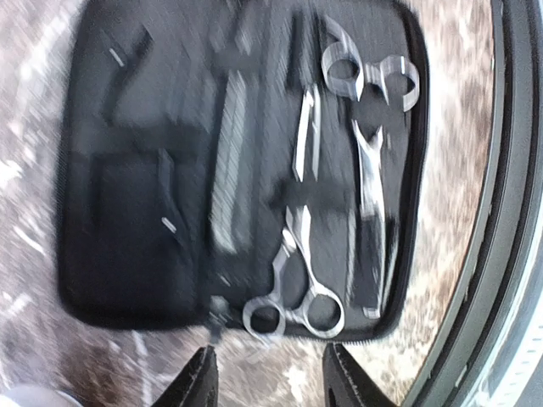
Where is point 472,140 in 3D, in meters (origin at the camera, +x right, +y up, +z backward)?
(0.130, 0.040, -0.147)

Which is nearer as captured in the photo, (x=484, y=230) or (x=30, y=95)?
(x=484, y=230)

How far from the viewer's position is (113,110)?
137 mm

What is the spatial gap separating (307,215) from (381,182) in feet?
0.142

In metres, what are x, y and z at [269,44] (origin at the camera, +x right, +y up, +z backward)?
(0.003, 0.091, -0.149)

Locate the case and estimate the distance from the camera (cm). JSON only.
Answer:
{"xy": [128, 213], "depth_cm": 14.7}

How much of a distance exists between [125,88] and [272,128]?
8.5 centimetres

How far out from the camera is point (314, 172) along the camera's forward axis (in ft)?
0.498

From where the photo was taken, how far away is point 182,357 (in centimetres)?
17.7

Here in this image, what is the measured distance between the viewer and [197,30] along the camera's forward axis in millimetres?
147

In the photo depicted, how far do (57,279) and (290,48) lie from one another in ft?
0.627

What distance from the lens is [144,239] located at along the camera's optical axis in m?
0.151

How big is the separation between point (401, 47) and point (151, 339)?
24.9 centimetres

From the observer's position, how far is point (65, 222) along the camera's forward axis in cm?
13.8

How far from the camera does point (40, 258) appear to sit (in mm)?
186

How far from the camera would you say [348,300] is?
0.507ft
